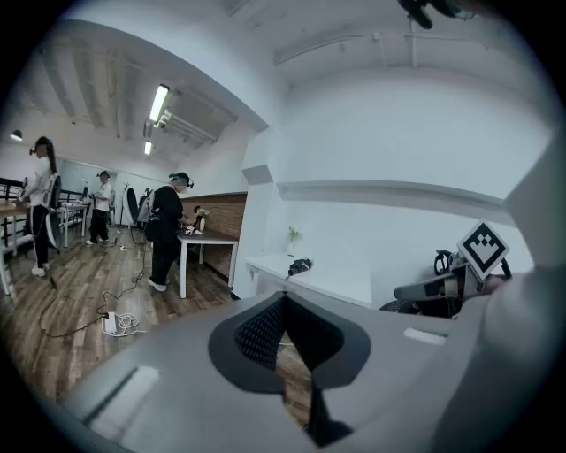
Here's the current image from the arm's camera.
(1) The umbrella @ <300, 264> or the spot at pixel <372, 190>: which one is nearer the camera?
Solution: The umbrella @ <300, 264>
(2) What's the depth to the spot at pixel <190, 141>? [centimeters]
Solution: 318.8 centimeters
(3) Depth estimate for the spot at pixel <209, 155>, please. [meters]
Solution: 2.780 meters
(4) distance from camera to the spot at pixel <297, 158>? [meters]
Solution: 1.269 meters
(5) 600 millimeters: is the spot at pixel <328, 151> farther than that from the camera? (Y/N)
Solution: Y
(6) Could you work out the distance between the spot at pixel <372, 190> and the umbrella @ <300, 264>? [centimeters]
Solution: 86.9 centimeters
